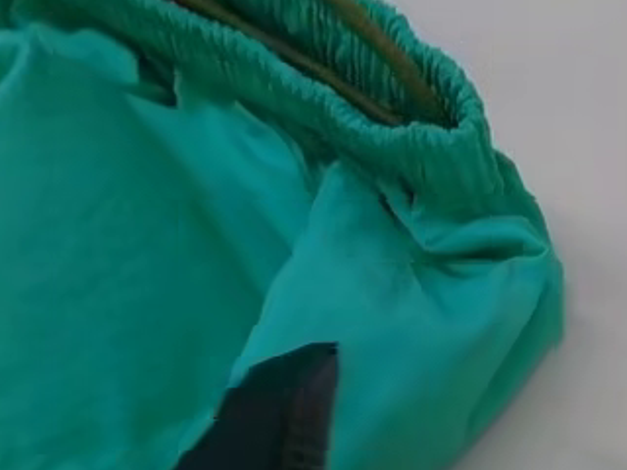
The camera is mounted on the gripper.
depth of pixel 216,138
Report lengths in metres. Roughly 0.184 m.
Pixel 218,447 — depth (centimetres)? Roughly 7.2 cm.
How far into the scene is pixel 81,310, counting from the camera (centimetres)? Roughly 15.9 cm.
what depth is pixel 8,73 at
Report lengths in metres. Roughly 0.185 m.
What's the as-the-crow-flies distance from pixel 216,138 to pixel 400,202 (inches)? Roughly 1.9 in.
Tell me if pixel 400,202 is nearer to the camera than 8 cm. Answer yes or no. No.
